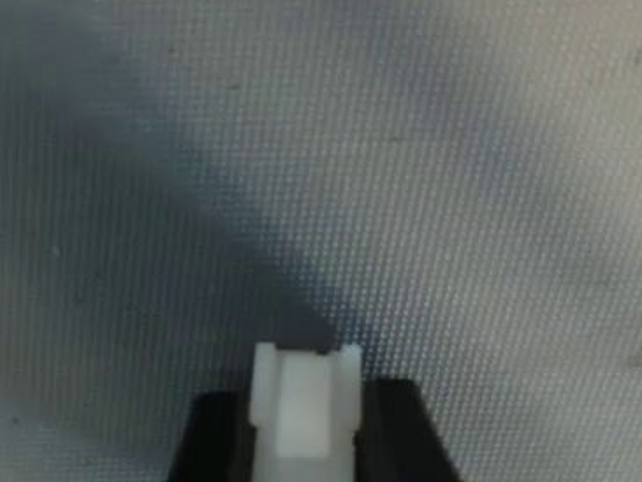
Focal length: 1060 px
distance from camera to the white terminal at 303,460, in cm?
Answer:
10.5
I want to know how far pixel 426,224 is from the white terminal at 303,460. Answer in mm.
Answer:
28
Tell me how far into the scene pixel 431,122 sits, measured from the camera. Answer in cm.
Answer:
10.8
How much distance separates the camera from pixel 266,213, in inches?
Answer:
4.4
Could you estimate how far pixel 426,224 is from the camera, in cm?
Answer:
11.4
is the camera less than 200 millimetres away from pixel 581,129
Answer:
yes
